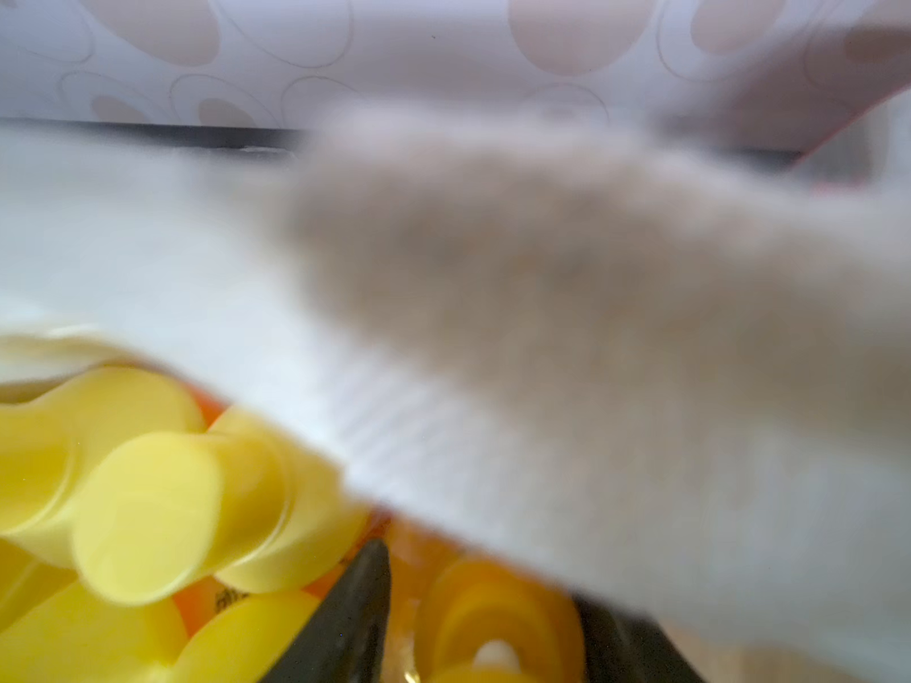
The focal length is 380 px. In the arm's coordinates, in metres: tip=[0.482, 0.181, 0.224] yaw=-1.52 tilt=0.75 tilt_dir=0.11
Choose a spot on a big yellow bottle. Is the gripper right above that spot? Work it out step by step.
Big yellow bottle: at (69, 435)
Spot straight below the gripper: (481, 557)
Error right in the picture: about -0.103 m
Error up in the picture: about 0.027 m
Picture right, in the arm's axes = (cos(yaw), sin(yaw)) = (cos(-1.52), sin(-1.52)) = (0.051, -0.999)
Picture up, in the arm's axes = (-sin(yaw), cos(yaw)) = (0.999, 0.051)
Move = error right * picture right + error up * picture up = -0.103 * (0.051, -0.999) + 0.027 * (0.999, 0.051) = (0.022, 0.104) m
Goal = tip + move = (0.482, 0.181) + (0.022, 0.104) = (0.504, 0.285) m
Distance to move = sqrt(0.022^2 + 0.104^2) = 0.106 m
Lined up (within 0.02 m)? 0.106 >= 0.02, so no
